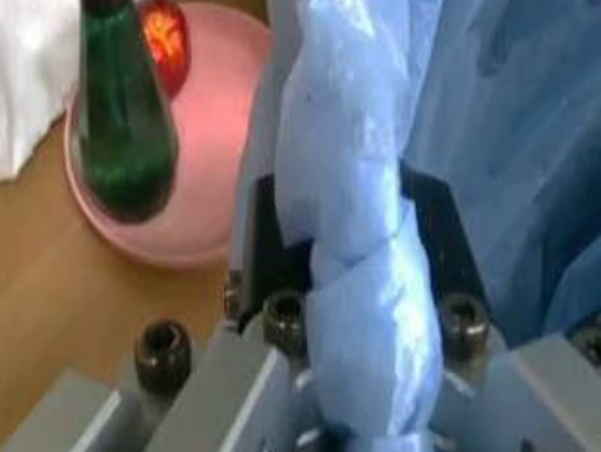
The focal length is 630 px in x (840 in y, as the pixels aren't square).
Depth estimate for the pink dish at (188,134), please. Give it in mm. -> 548
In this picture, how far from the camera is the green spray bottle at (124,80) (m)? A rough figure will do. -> 0.44
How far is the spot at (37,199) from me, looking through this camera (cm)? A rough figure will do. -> 53
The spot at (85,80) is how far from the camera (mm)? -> 433
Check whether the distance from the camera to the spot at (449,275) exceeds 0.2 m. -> no
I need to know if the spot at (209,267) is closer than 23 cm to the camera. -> no
